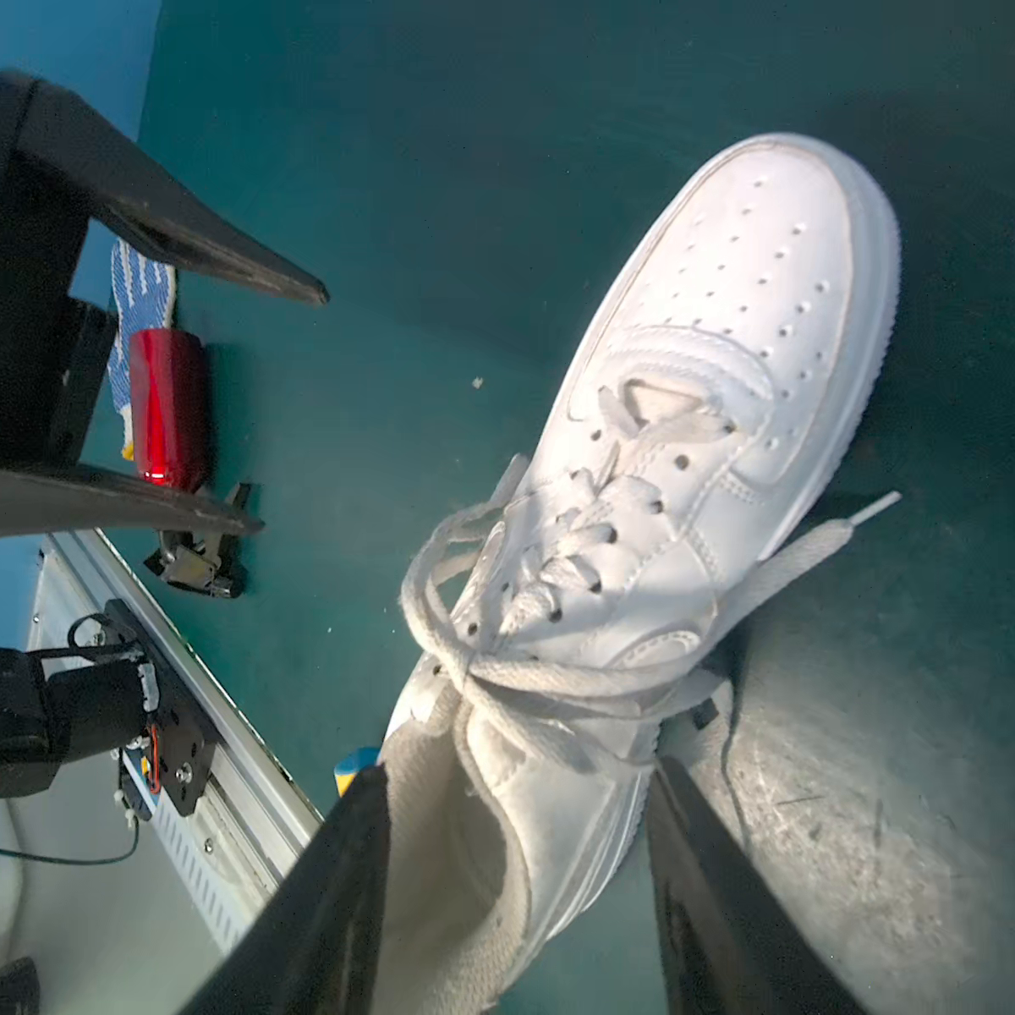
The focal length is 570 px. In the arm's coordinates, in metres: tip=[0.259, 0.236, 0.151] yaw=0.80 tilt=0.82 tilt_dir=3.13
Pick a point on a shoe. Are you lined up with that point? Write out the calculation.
Shoe: at (629, 534)
Where the gripper would land if it went straight down: (661, 685)
Error right in the picture ≈ -0.004 m
Error up in the picture ≈ 0.038 m
Picture right, in the arm's axes = (cos(yaw), sin(yaw)) = (cos(0.80), sin(0.80)) = (0.697, 0.717)
Picture up, in the arm's axes = (-sin(yaw), cos(yaw)) = (-0.717, 0.697)
Move = error right × picture right + error up × picture up = -0.004 × (0.697, 0.717) + 0.038 × (-0.717, 0.697) = (-0.030, 0.024) m
Goal = tip + move = (0.259, 0.236) + (-0.030, 0.024) = (0.229, 0.260) m
Length of the move = √((-0.030)² + 0.024²) = 0.038 m
Lined up (within 0.02 m)? 0.038 ≥ 0.02, so no
